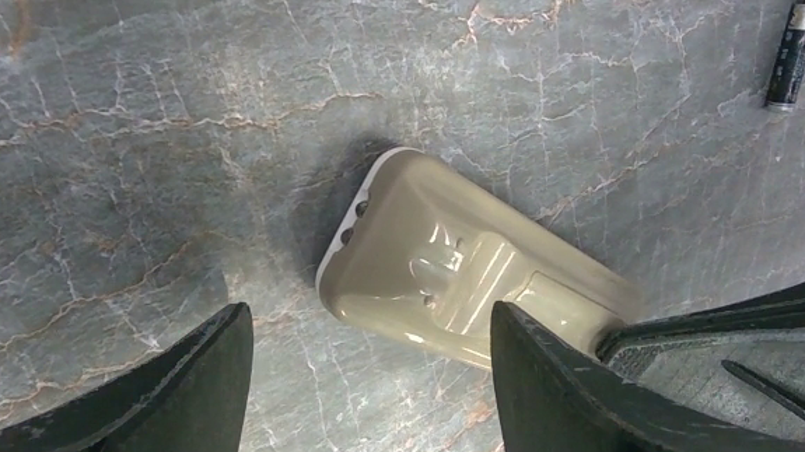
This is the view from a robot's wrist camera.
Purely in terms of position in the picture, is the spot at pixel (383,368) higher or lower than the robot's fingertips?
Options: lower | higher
lower
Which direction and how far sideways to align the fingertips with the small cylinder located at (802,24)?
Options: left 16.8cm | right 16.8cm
right 16.8cm
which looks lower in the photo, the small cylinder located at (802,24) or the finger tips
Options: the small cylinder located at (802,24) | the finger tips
the finger tips
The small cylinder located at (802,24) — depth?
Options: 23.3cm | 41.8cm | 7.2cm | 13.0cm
23.3cm
